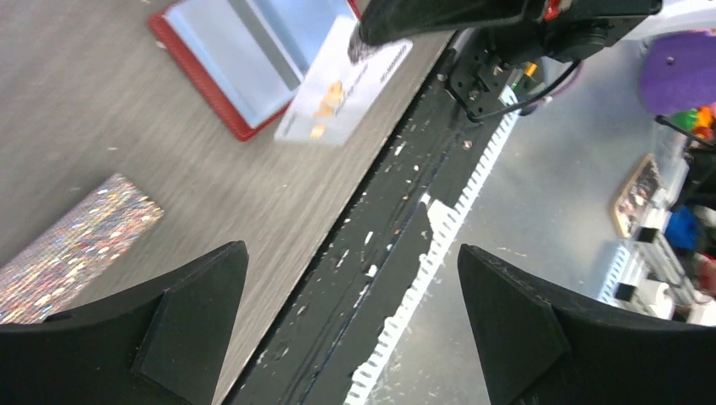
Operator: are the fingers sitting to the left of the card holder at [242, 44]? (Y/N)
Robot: N
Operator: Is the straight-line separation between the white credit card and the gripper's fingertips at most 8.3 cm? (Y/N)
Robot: N
